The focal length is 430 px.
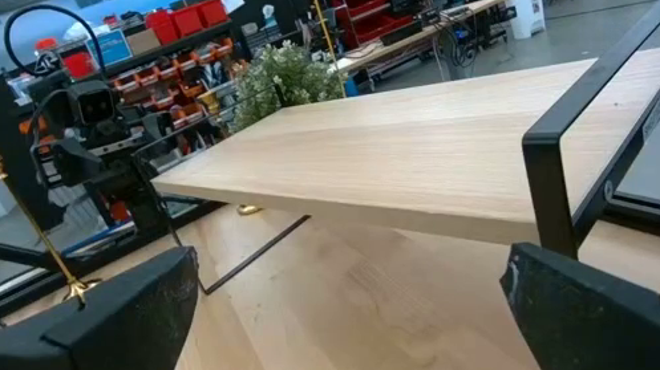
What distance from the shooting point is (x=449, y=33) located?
284.1 cm

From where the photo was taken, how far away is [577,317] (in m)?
0.082

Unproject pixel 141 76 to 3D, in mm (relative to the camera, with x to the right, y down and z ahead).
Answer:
(-1006, -579, 2238)

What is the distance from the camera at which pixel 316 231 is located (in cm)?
53.8

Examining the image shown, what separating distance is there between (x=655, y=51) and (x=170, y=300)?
295 mm

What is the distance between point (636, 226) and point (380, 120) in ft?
0.746

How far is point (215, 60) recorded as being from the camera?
2.321 m

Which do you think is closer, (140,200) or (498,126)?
(498,126)

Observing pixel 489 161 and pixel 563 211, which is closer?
pixel 563 211

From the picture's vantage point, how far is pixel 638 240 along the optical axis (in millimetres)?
337

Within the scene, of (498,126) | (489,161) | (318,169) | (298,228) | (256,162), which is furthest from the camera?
(298,228)

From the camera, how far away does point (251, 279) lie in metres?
0.486

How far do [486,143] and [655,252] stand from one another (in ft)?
0.662

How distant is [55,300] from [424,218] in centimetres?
65.3

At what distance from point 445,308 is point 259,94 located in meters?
0.416

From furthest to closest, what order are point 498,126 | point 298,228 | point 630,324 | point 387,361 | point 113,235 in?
point 113,235
point 298,228
point 387,361
point 498,126
point 630,324

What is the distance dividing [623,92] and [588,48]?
4111 millimetres

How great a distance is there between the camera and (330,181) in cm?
25.1

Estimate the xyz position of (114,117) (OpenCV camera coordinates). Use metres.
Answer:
(-0.295, -0.093, 0.573)

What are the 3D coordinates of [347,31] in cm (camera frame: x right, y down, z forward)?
(18.5, -172.8, 485.8)

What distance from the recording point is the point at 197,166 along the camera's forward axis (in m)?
0.414

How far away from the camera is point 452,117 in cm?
27.3
